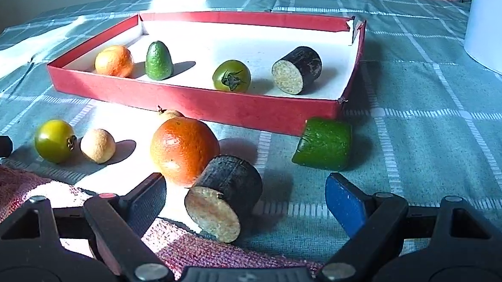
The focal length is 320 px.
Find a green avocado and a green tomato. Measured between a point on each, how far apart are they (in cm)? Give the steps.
Green avocado: at (158, 61), depth ~ 31.4 cm
Green tomato: at (56, 140), depth ~ 20.8 cm
Offset in the image plane ~ 8.7 cm
Depth offset = 31.4 - 20.8 = 10.6 cm
Total distance = sqrt(offset in the image plane**2 + depth offset**2) = sqrt(8.7**2 + 10.6**2) = 13.7 cm
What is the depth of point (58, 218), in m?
0.079
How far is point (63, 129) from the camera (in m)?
0.216
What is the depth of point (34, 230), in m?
0.073
